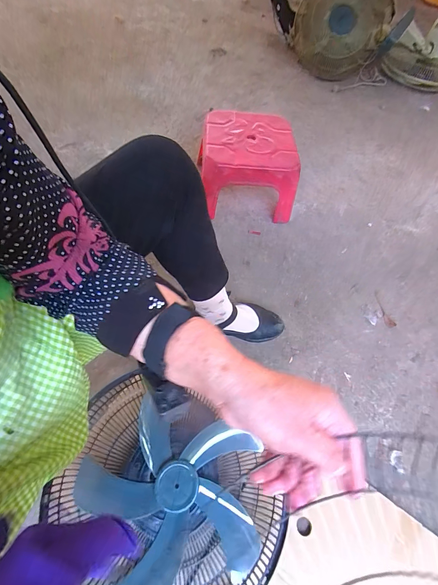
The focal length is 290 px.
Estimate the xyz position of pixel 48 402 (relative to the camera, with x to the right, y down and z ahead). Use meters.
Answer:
(-0.210, 0.134, 0.366)

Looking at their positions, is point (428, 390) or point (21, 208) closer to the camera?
point (21, 208)

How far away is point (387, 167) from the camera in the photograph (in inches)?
44.83

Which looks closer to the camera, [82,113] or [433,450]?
[433,450]

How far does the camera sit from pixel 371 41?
4.632 ft

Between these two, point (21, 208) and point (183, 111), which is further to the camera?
point (183, 111)

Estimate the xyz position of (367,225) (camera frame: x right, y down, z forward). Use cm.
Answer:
(50.3, -22.9, 97.5)

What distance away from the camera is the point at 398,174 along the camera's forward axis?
111.9 cm

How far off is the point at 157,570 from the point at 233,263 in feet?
2.144

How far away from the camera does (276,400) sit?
214mm

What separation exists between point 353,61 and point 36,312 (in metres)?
1.871

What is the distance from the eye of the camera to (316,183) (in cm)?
107.2

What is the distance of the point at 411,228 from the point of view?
3.207 feet

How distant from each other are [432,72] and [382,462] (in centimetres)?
187.2

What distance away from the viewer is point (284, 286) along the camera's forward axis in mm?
829

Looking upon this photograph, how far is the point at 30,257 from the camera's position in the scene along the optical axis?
22.1 cm

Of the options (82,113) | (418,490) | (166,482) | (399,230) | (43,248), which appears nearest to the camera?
(43,248)

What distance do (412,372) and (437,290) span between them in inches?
11.63

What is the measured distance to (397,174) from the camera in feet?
3.672

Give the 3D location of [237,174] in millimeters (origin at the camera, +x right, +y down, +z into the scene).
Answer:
(52, -327, 795)

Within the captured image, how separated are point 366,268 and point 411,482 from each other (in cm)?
54.1

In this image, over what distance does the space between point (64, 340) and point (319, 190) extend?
0.981 m

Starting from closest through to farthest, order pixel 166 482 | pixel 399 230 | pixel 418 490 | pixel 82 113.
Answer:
pixel 166 482 < pixel 418 490 < pixel 399 230 < pixel 82 113
